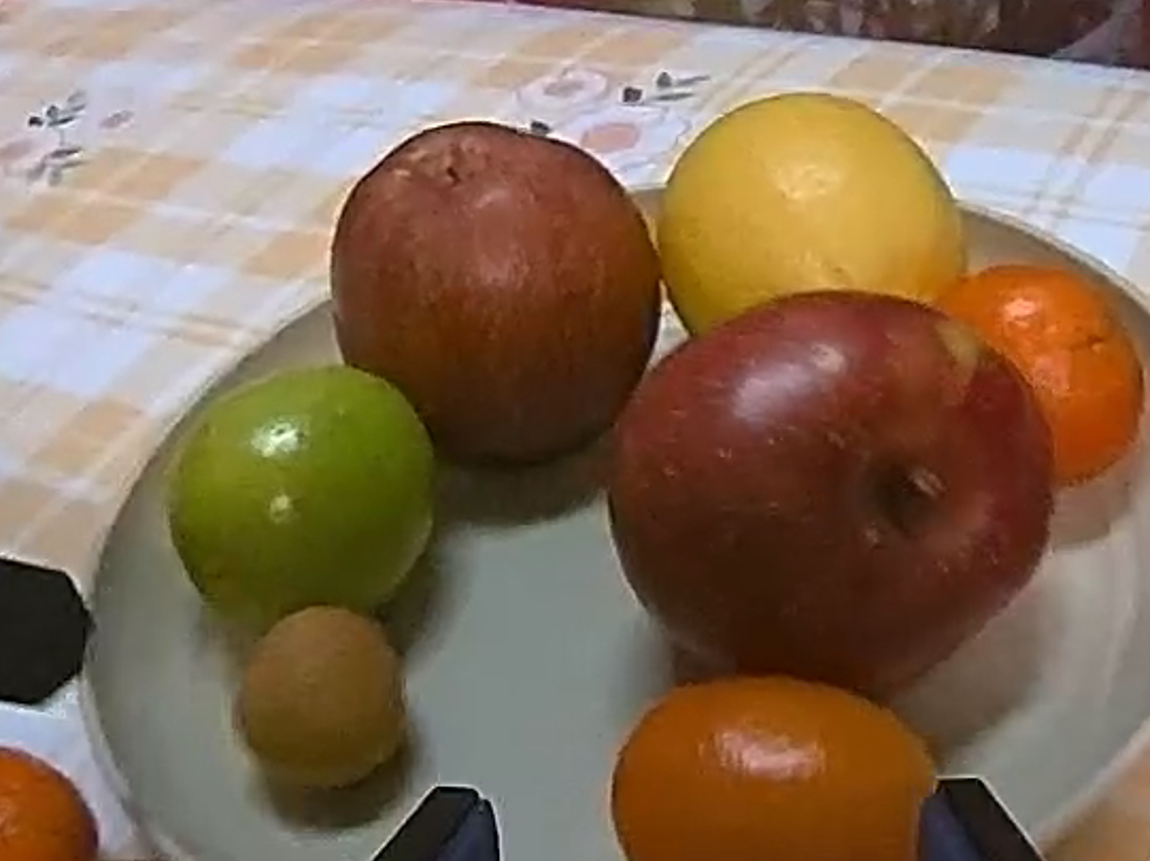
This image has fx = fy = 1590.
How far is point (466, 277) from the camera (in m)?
0.273
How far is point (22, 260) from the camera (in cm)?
41.9
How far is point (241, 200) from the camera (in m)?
0.424
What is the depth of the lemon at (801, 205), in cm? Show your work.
Actual size ~ 5.4 cm
Edge pixels: (652, 226), (945, 185)
Apparent size = sqrt((945 - 652)**2 + (226 - 185)**2) = 296 px
Distance from the camera = focal length * actual size / apparent size = 1590 * 5.4 / 296 = 29.0 cm
